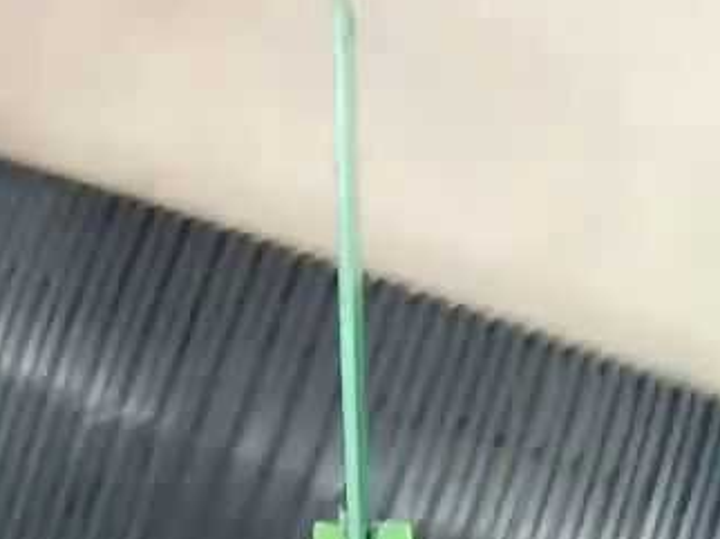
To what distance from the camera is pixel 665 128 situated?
34.9cm

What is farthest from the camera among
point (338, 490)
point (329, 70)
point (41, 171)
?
point (329, 70)

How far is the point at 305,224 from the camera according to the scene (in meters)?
0.33

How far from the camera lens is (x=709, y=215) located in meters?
0.34

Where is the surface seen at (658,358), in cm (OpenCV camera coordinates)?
(12.6, 3.6, 32.6)

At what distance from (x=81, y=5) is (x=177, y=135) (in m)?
0.09

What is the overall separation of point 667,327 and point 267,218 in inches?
6.92

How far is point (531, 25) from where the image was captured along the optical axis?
357 millimetres

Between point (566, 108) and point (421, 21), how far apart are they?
7.6 cm

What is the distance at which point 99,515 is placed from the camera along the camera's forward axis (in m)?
0.28

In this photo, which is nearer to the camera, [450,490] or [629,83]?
[450,490]

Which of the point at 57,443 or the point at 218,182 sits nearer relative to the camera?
the point at 57,443

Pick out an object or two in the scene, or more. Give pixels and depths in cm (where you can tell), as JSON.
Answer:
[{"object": "rack", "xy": [57, 408], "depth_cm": 29.2}, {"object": "PCB", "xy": [345, 294]}]

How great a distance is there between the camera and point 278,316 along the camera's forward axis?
0.995ft

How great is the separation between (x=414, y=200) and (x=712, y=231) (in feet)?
0.44

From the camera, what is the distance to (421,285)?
0.33 m

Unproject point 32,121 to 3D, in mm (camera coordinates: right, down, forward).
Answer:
(-147, -69, 342)

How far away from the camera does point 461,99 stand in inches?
13.71
